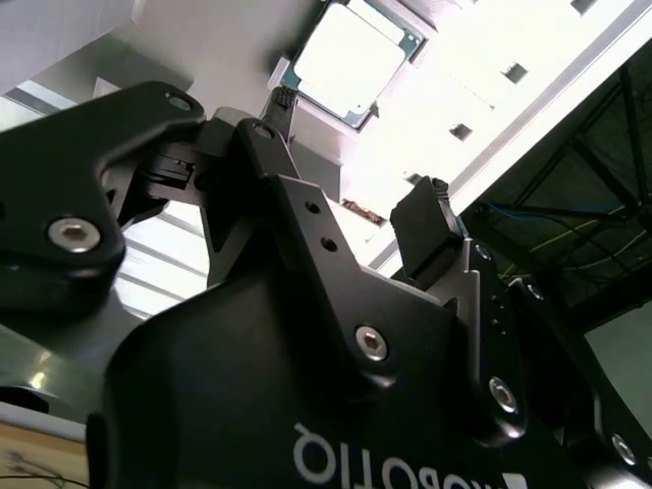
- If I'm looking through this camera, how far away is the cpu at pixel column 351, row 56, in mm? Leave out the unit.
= 188
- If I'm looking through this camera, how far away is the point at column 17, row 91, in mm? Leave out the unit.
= 226
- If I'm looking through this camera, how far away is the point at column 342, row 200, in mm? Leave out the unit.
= 269
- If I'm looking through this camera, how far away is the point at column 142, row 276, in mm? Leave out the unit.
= 328
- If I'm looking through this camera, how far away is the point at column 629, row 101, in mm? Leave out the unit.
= 858
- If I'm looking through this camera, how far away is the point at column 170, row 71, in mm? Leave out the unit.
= 209
